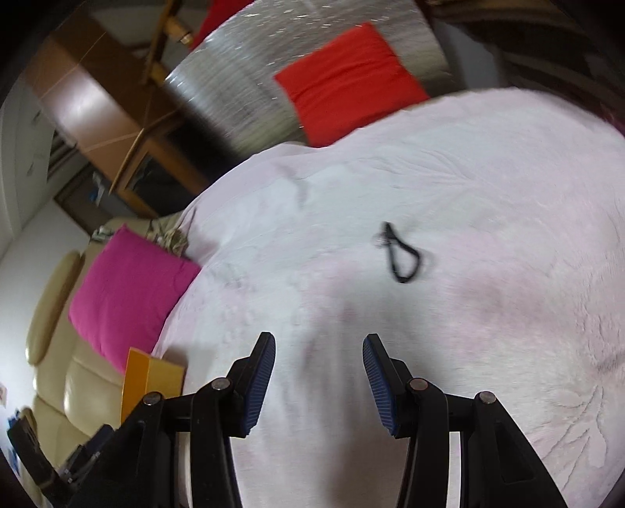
Distance of the magenta pillow at pixel (129, 289) from the lens? No need to be exact. Use a full sentence.
From the viewpoint of this photo, the magenta pillow at pixel (129, 289) is 49 centimetres away.

The orange box at pixel (152, 375) closer than the red cushion at pixel (347, 77)?
yes

So how far away from us is the point at (347, 405) in this picture? No need to be exact. Use a full sentence.
The point at (347, 405) is at a depth of 18 centimetres.

Give me the depth of the point at (450, 407). No need to be exact. Use a full sentence.
The distance between the lens and the point at (450, 407) is 7 centimetres.

Length of the straight line joining the magenta pillow at pixel (129, 289) and the red cushion at pixel (347, 77)? No need to be exact. Use a full sentence.
A straight line from the magenta pillow at pixel (129, 289) to the red cushion at pixel (347, 77) would be 87 centimetres long.

Compute the depth of the point at (131, 292) in camera coordinates. No need to be exact. Use a full sentence.
The depth at the point at (131, 292) is 48 centimetres.

What's the range from the camera to the point at (347, 291)? No need to be exact. Use a full sentence.
From where the picture was taken, the point at (347, 291) is about 25 centimetres away.

